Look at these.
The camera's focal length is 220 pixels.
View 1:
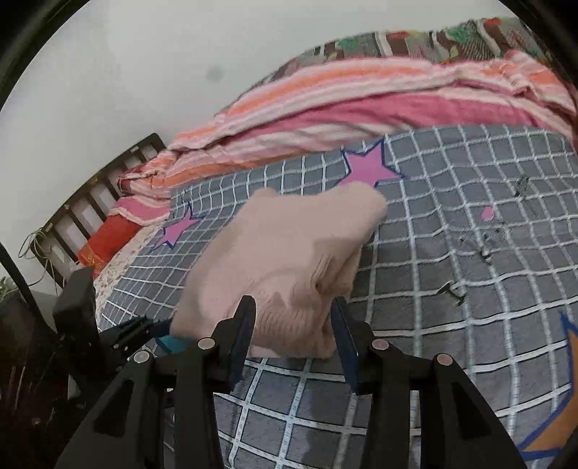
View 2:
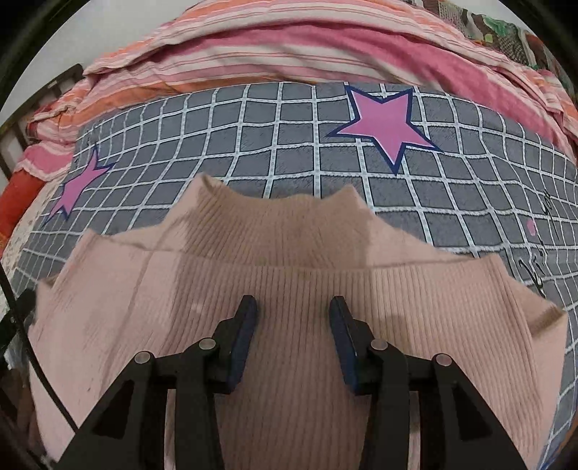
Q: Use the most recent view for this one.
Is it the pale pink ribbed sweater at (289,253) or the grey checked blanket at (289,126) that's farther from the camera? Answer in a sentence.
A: When the pale pink ribbed sweater at (289,253) and the grey checked blanket at (289,126) are compared by camera distance, the farther is the grey checked blanket.
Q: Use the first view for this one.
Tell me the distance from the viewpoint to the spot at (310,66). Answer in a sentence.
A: The spot at (310,66) lies at roughly 379 mm from the camera.
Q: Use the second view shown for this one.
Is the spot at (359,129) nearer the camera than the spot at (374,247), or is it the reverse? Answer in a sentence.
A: The nearer to the camera, of the spot at (359,129) and the spot at (374,247), is the spot at (374,247).
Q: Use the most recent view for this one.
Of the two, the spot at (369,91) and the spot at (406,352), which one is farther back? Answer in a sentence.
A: Between the spot at (369,91) and the spot at (406,352), the greater distance from the camera belongs to the spot at (369,91).
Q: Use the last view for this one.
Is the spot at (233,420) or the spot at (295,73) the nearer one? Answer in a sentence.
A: Looking at the spot at (233,420) and the spot at (295,73), the camera sits closer to the spot at (233,420).
